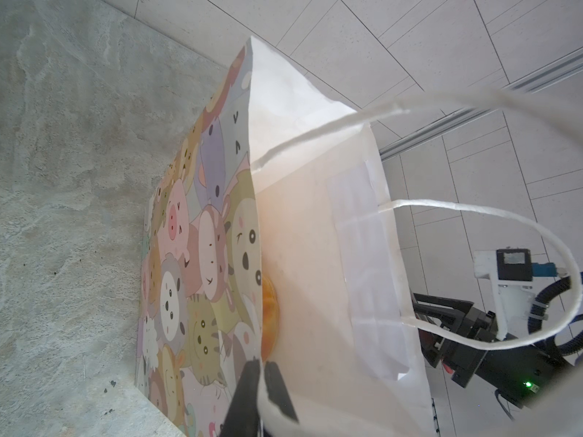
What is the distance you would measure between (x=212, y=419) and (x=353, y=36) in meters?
0.621

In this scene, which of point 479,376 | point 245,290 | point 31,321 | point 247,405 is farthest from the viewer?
point 479,376

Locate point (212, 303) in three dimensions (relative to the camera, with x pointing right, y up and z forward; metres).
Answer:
(-0.042, -0.042, 0.123)

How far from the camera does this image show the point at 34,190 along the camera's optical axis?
0.767ft

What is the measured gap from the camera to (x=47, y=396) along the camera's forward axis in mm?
203

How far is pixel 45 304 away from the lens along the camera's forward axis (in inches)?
8.59

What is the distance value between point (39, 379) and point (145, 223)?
0.588ft

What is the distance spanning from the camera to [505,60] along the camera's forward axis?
0.646m

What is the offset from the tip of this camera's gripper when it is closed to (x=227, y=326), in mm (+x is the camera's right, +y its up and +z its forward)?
(-17, 8, 18)

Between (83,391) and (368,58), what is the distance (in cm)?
72.6

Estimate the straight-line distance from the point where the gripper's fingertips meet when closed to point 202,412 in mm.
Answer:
61

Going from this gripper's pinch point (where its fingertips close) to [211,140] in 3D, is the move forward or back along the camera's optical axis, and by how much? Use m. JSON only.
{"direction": "forward", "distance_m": 0.050}

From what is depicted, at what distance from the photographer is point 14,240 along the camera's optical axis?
213 millimetres

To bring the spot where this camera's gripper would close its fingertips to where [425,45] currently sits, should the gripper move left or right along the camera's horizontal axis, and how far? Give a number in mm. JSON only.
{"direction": "right", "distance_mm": 288}

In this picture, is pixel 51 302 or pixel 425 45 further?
pixel 425 45

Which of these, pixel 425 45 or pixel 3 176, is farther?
pixel 425 45

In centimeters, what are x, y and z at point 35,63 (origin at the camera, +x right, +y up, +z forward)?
(-31.0, 17.6, 26.3)

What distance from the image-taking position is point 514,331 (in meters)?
0.300

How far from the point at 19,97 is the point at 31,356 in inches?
10.51

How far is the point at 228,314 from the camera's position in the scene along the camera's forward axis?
0.109 m

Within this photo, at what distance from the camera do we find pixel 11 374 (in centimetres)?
19.0

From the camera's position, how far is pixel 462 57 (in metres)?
0.616

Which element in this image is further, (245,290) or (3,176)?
(3,176)

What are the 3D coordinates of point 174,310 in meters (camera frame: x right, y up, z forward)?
(-0.087, -0.063, 0.167)

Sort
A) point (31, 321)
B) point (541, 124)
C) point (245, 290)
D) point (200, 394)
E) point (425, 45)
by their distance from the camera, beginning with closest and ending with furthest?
1. point (245, 290)
2. point (200, 394)
3. point (31, 321)
4. point (425, 45)
5. point (541, 124)

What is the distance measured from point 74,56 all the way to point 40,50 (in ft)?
0.114

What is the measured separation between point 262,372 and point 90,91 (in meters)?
0.398
